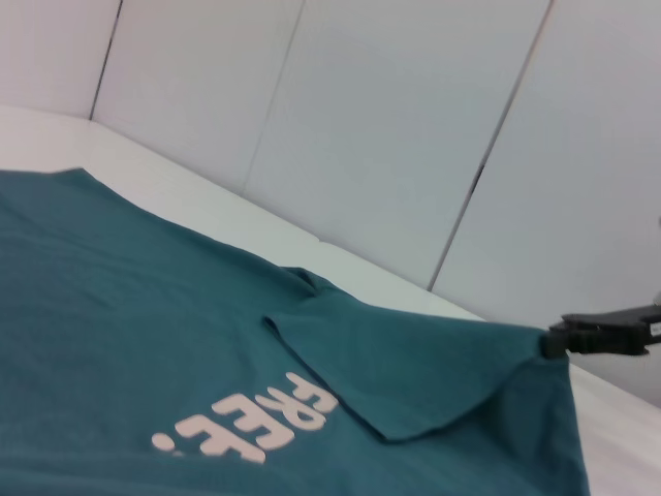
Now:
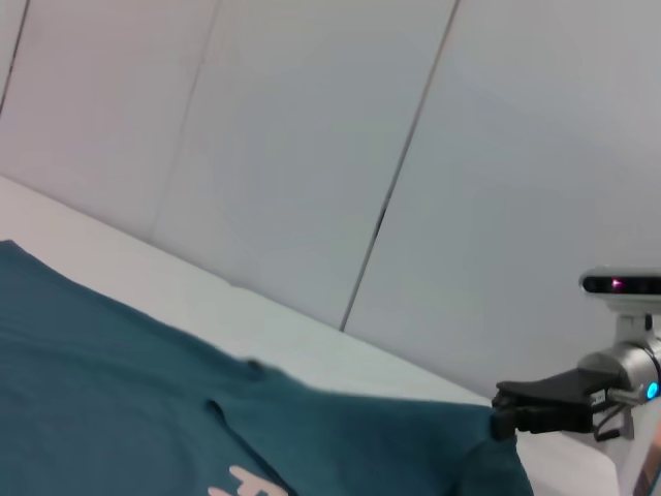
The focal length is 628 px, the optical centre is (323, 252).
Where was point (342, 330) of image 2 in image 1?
[430, 290]
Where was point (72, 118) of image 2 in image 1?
[172, 71]
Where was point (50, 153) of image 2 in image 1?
[150, 106]
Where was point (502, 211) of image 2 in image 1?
[609, 173]
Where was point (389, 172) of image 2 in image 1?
[488, 129]
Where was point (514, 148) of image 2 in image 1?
[628, 105]
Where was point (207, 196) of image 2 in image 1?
[299, 151]
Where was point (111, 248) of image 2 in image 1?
[206, 199]
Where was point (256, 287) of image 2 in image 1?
[344, 244]
